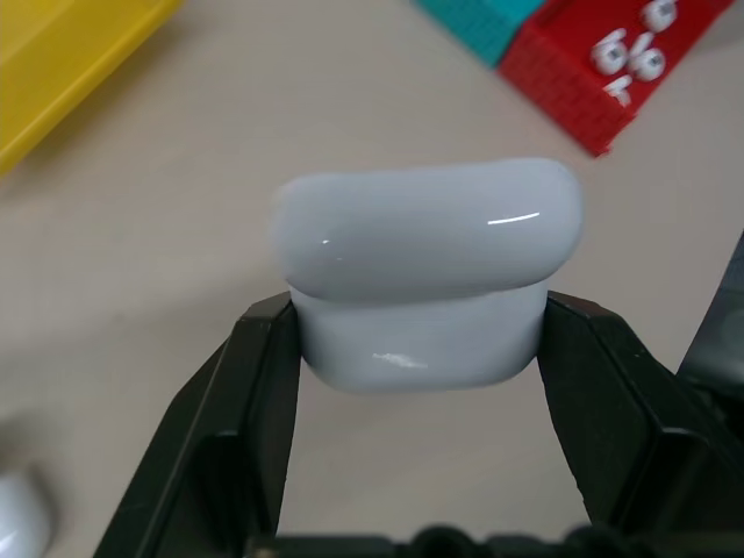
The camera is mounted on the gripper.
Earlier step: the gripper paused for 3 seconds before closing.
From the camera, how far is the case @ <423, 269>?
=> 7 cm.
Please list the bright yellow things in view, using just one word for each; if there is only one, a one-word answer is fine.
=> Tray
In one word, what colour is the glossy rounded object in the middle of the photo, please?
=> White
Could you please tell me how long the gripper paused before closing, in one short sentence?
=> The gripper paused for 3 seconds.
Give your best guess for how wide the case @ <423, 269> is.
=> 5 cm.
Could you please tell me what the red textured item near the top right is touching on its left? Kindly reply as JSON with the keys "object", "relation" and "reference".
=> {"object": "red textured item", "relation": "next to", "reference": "teal textured item"}
